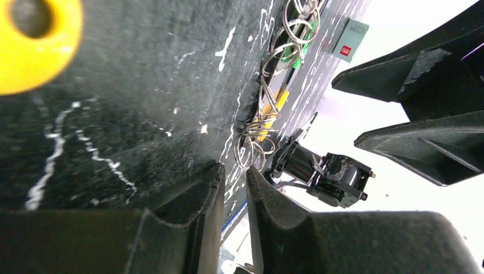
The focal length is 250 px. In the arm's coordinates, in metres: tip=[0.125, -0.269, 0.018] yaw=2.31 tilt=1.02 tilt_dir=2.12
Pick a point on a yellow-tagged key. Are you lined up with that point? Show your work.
Yellow-tagged key: pixel (34, 58)
Spot straight below the gripper: (221, 161)
Error right in the image ≈ -0.042 m
Error up in the image ≈ 0.113 m
Image right, in the arm's axes = (cos(yaw), sin(yaw)) = (cos(2.31), sin(2.31)) = (-0.674, 0.739)
Image up, in the arm's axes = (-sin(yaw), cos(yaw)) = (-0.739, -0.674)
Move = error right * image right + error up * image up = -0.042 * (-0.674, 0.739) + 0.113 * (-0.739, -0.674) = (-0.055, -0.107) m
Goal = tip + move = (0.125, -0.269) + (-0.055, -0.107) = (0.070, -0.376) m
Distance to move = sqrt((-0.055)^2 + (-0.107)^2) = 0.120 m
Lined up (within 0.02 m)? 0.120 >= 0.02, so no
